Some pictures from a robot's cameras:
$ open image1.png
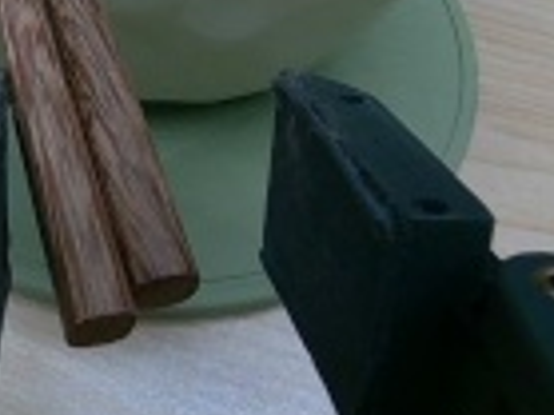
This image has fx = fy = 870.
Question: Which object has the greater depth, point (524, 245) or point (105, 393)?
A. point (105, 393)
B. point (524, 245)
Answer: B.

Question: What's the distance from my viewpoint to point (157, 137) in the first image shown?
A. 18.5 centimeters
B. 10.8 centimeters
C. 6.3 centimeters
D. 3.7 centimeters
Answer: A.

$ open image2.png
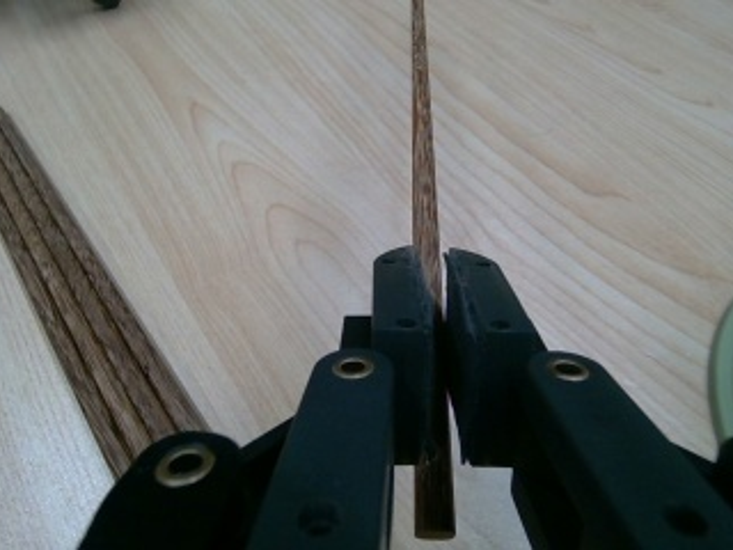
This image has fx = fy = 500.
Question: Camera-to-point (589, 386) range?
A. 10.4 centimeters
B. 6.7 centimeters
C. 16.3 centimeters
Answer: B.

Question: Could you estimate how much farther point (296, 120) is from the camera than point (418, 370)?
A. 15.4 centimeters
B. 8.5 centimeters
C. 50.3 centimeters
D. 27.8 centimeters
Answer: A.

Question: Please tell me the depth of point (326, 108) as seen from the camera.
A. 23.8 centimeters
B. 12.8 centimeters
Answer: A.

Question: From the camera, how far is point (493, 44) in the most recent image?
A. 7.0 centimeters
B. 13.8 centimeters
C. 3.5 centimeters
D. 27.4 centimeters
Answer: D.

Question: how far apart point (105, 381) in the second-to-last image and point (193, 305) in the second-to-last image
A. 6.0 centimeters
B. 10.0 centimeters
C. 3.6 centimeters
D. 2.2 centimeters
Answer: D.

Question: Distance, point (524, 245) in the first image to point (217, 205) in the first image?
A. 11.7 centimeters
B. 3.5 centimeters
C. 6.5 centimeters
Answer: C.

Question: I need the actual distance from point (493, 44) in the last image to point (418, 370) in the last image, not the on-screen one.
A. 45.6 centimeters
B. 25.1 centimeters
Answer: B.

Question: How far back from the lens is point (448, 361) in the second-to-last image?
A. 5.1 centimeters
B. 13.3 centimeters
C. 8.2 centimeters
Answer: C.

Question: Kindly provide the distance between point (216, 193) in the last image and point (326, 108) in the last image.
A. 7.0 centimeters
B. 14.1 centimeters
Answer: A.

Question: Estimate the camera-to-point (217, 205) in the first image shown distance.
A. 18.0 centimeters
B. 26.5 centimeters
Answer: A.

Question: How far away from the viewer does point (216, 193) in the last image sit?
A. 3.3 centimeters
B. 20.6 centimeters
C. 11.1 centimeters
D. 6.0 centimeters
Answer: B.

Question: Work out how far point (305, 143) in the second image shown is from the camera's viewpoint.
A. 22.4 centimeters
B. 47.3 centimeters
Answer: A.

